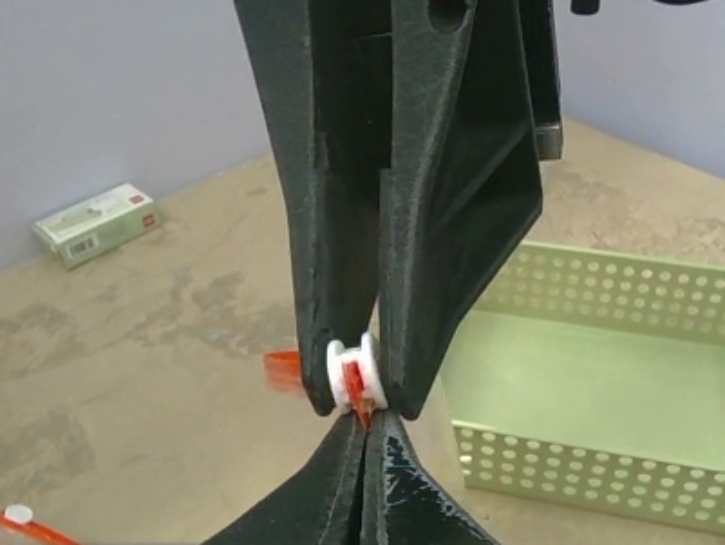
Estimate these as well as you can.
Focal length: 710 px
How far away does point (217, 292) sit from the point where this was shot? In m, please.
0.703 m

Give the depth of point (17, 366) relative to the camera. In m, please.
0.636 m

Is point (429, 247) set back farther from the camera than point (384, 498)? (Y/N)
Y

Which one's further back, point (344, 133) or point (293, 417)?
point (293, 417)

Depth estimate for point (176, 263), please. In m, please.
0.741 m

